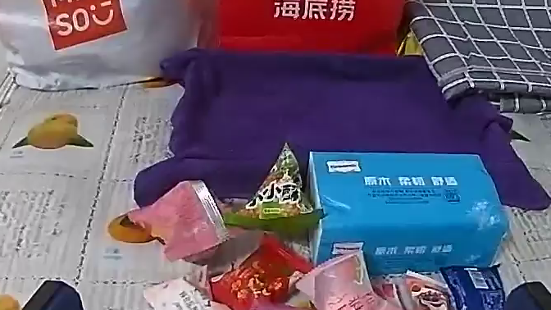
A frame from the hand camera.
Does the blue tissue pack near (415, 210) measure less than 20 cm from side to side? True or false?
true

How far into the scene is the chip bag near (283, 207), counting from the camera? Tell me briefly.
Depth: 36.7 cm.

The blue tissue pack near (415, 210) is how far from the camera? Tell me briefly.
The camera is 37.5 cm from the blue tissue pack near (415, 210).

